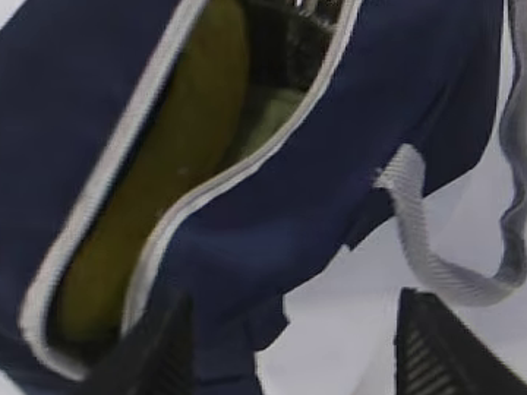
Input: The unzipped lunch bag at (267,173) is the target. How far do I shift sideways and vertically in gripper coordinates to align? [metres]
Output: left by 0.006 m and down by 0.024 m
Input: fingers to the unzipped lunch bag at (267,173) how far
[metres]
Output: 0.131 m
